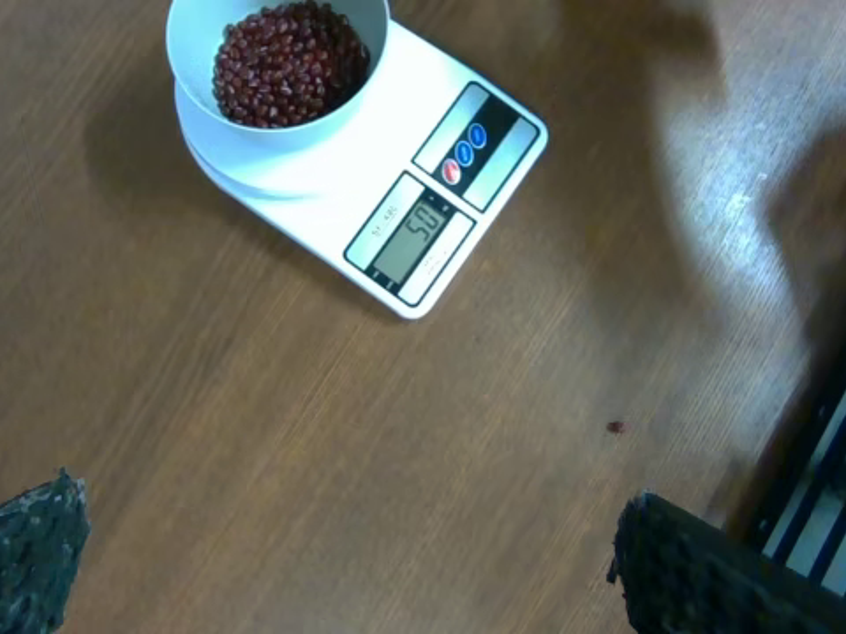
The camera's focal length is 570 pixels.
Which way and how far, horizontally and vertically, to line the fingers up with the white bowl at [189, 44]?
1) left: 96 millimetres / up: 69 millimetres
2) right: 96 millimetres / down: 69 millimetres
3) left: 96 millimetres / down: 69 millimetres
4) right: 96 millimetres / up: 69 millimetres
1
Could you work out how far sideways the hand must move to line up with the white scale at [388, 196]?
right: 17 millimetres
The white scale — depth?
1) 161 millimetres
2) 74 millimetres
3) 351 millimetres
3
